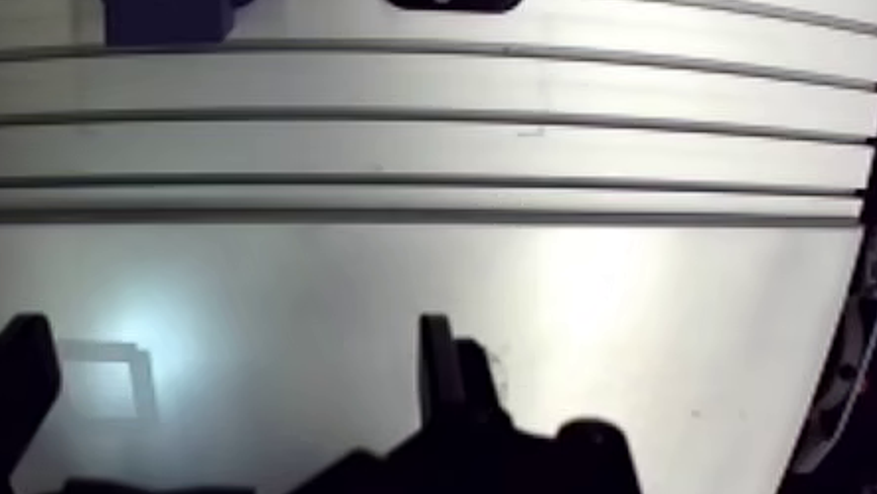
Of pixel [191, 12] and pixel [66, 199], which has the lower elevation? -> Pixel [66, 199] is lower.
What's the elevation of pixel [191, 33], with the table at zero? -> Its height is 7.1 centimetres.
